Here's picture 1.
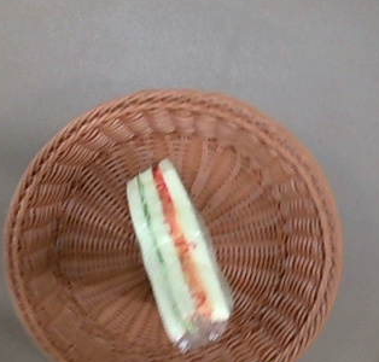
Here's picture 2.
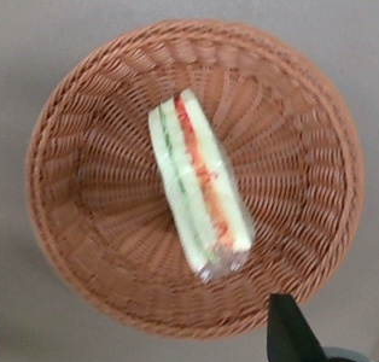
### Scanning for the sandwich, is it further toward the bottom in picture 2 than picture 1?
no

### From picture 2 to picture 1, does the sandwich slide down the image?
yes

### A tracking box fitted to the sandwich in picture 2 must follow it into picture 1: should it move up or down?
down

